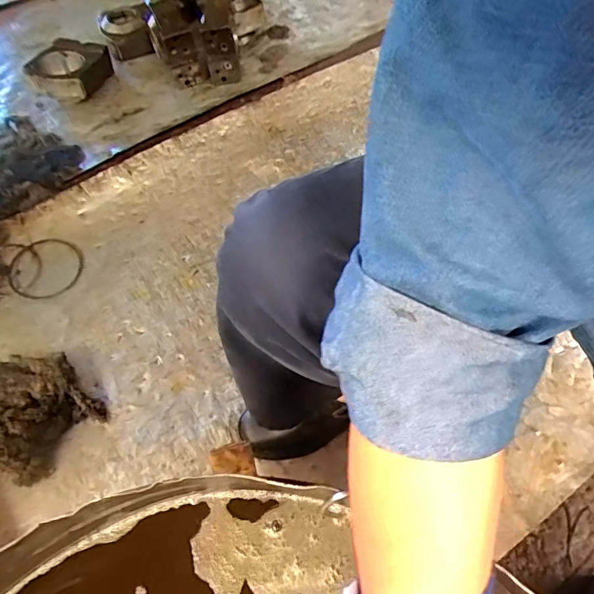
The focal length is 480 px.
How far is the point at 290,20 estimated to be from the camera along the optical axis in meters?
1.123

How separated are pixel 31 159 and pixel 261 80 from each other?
1.685 feet

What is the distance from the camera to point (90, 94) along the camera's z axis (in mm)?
1105

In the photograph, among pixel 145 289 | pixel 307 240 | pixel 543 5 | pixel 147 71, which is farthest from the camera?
pixel 147 71

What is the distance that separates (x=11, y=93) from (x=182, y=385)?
966mm

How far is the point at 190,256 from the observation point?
2.911 ft

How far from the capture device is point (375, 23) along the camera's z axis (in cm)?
114.0

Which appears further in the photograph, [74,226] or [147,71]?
[147,71]

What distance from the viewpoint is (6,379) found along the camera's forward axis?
769 mm

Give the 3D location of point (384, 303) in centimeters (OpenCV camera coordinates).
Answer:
(3.8, 0.3, 20.6)

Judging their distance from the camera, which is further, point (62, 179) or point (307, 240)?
point (62, 179)

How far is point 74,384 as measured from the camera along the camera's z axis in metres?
0.763

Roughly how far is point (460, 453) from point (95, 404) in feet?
2.226

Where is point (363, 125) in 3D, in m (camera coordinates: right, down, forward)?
(0.138, -0.359, 0.994)

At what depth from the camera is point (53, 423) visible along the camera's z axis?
731mm

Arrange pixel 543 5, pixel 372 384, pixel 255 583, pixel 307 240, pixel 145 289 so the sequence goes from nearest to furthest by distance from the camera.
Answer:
pixel 543 5 → pixel 372 384 → pixel 307 240 → pixel 255 583 → pixel 145 289

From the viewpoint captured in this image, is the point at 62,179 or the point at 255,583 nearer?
the point at 255,583

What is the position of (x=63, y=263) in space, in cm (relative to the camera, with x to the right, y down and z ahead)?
(-44.7, -6.5, 91.2)

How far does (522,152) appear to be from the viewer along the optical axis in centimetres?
14.6

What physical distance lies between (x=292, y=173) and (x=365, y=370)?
77.2 cm

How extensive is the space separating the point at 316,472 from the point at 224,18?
3.237 ft

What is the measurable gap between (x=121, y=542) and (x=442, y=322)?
0.355m

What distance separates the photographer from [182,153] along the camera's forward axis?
94.6 cm
